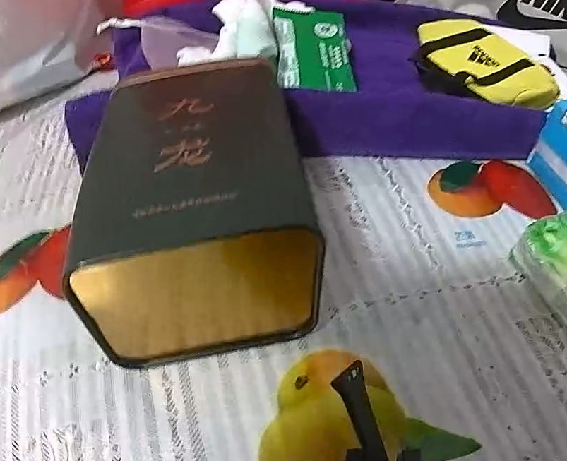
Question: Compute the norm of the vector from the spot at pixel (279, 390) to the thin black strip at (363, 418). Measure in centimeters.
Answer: ~4.5 cm.

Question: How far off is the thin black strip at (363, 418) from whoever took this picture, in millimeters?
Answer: ~110 mm.

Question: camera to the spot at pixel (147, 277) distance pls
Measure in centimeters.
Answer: ~12.2 cm.

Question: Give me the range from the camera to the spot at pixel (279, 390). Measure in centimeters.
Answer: ~14.8 cm.

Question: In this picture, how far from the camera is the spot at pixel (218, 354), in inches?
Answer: ~6.3 in.

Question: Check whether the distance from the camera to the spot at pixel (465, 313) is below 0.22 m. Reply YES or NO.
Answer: YES.

